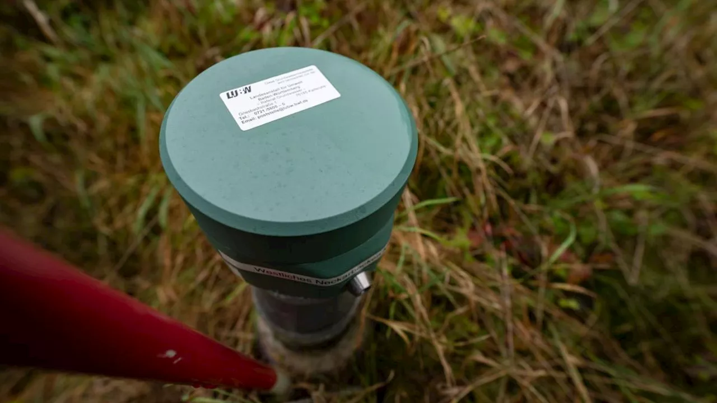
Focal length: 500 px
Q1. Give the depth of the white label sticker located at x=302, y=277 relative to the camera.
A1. It's about 39.6 cm away.

